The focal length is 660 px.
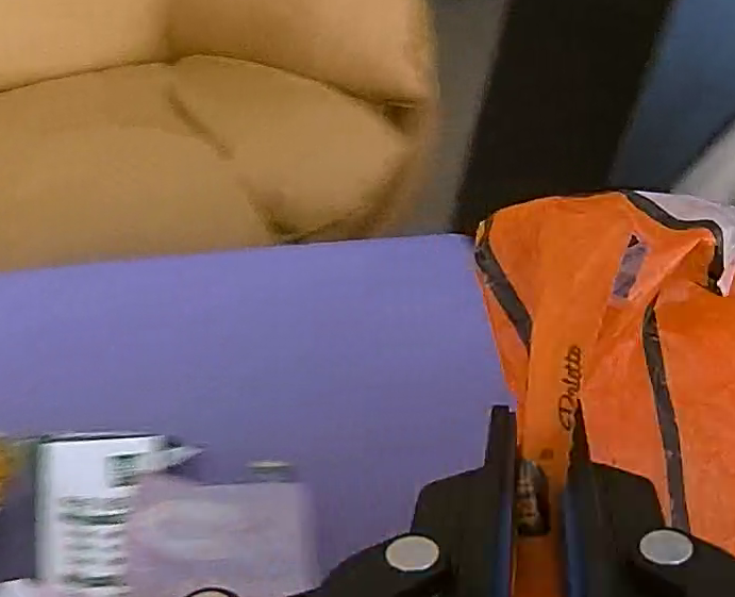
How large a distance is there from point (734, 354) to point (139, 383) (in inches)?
11.42

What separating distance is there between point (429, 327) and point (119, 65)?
632 millimetres

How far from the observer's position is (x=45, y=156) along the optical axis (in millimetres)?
540

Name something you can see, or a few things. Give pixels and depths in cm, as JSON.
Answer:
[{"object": "table", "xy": [163, 334], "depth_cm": 35.6}, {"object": "orange bag", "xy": [684, 443], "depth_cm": 11.4}, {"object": "white carton", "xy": [83, 507], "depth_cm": 24.4}]

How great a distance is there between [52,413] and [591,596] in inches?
11.87

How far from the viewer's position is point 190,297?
1.244 ft

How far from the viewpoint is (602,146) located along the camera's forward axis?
2.093ft

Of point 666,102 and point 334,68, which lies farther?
point 334,68

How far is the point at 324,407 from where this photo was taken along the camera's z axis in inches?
13.30

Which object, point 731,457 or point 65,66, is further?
point 65,66

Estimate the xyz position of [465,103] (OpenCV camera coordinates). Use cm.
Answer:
(27.7, -57.6, 186.3)

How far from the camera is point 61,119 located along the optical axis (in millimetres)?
602

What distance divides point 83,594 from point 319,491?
0.125 metres

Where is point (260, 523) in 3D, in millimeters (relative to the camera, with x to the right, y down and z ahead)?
(-46, 88, 249)

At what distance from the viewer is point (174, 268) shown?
394mm

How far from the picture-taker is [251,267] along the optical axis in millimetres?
406

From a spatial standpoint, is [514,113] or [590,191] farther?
[514,113]

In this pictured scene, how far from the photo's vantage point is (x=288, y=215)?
57.1 centimetres
